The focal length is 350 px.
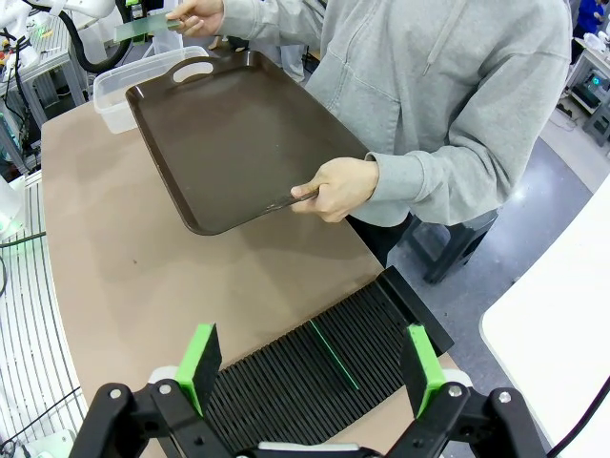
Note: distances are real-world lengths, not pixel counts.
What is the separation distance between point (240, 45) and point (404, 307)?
271.3cm

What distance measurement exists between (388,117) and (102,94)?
74.2 cm

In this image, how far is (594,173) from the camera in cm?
225.3

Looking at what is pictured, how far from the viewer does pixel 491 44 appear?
39.2 cm

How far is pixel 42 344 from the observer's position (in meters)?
0.599

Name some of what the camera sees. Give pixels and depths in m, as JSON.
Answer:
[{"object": "rack", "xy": [286, 382], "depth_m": 0.499}]

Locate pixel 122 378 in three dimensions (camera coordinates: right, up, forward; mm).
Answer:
(-305, -235, 482)

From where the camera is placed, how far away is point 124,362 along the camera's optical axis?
0.497 meters

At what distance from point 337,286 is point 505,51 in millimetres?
487

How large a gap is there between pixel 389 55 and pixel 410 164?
0.694ft

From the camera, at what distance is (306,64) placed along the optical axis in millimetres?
2371

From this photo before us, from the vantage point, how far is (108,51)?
2489 mm

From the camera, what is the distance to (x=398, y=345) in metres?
0.546

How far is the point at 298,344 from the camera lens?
21.01 inches

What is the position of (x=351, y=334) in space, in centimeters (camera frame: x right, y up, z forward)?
(7.7, -16.1, 55.1)

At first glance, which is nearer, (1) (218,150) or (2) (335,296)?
(1) (218,150)

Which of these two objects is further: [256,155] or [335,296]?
[335,296]

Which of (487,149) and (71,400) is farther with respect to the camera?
(71,400)
